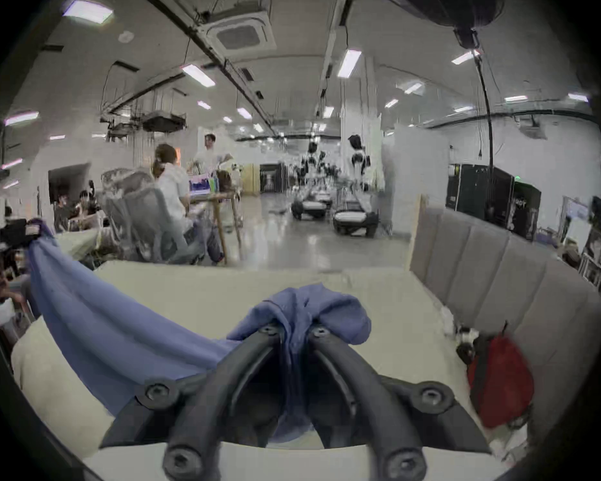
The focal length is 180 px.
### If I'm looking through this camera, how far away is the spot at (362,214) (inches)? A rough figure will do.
About 104 in from the camera.

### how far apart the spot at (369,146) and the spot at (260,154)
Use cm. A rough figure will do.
My estimate is 510 cm.

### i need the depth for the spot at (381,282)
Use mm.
Approximately 749 mm.

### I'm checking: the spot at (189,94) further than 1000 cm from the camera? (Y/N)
N.

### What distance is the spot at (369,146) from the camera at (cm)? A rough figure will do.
It's about 306 cm away.

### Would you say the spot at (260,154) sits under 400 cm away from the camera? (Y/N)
N.

